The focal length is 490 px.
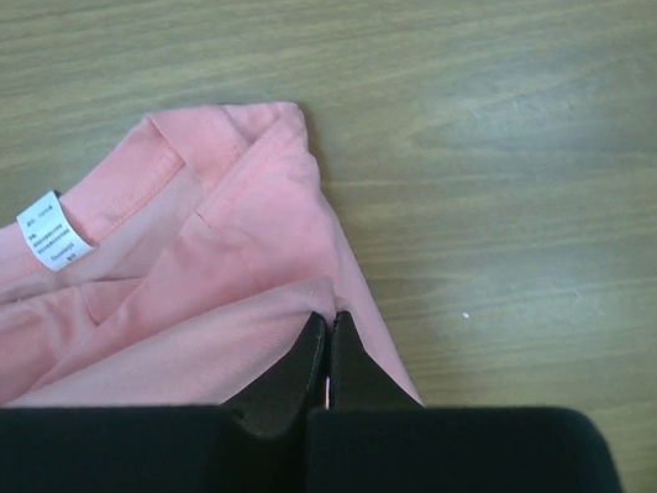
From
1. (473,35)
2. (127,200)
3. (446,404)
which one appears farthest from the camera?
(446,404)

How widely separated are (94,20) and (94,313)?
0.461ft

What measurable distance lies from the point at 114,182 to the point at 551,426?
9.52 inches

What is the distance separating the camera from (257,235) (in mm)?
231

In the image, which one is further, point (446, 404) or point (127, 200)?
point (446, 404)

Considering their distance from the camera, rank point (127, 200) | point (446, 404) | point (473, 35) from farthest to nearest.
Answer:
point (446, 404) → point (127, 200) → point (473, 35)

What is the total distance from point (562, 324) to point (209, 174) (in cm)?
19.4

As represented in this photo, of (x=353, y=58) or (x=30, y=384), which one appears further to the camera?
(x=30, y=384)

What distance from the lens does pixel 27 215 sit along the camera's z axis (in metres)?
0.246

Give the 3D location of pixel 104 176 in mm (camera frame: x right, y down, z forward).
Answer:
(-108, -34, 239)

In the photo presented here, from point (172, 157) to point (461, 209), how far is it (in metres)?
0.141

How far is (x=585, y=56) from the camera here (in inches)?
8.50

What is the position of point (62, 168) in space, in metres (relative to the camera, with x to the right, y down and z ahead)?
(-0.131, -0.038, 0.245)

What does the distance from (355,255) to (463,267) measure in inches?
2.18

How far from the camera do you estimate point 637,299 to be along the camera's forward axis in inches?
9.45

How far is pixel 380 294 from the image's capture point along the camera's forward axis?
9.81 inches

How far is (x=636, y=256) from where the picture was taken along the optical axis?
235mm

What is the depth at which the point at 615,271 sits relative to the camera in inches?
9.35

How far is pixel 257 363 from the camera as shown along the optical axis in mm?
161

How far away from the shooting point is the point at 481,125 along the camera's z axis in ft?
0.743

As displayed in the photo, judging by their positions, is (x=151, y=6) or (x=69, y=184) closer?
(x=151, y=6)

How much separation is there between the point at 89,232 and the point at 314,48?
5.52 inches

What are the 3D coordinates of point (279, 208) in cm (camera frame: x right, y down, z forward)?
(-2.2, -1.8, 22.6)
